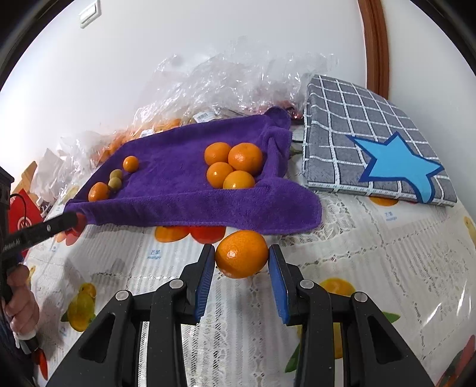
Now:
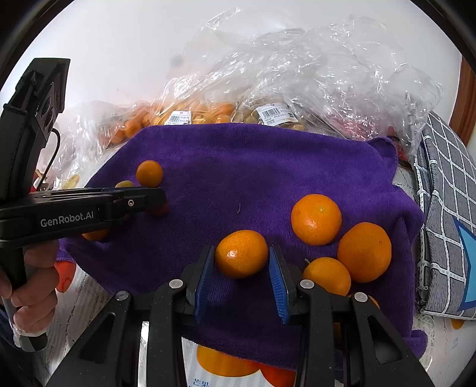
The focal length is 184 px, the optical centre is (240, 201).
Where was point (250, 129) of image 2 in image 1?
[187, 127]
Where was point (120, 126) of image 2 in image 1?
[106, 147]
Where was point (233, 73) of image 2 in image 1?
[179, 98]
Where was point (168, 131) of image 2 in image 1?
[140, 141]
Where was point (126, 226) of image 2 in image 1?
[118, 192]
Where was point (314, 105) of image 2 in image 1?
[228, 104]
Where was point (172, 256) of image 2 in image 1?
[145, 194]
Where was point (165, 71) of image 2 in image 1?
[133, 104]
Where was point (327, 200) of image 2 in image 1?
[221, 142]
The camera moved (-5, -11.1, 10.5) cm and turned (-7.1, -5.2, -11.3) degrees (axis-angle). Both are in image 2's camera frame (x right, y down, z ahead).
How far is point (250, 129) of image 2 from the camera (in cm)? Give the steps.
Same point in image 1: (187, 127)
Lens distortion: too large to triangulate
Depth by eye ≈ 20.4 cm
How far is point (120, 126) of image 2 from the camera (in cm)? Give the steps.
Same point in image 1: (106, 147)
Lens distortion: too large to triangulate
Depth by eye ≈ 28.3 cm
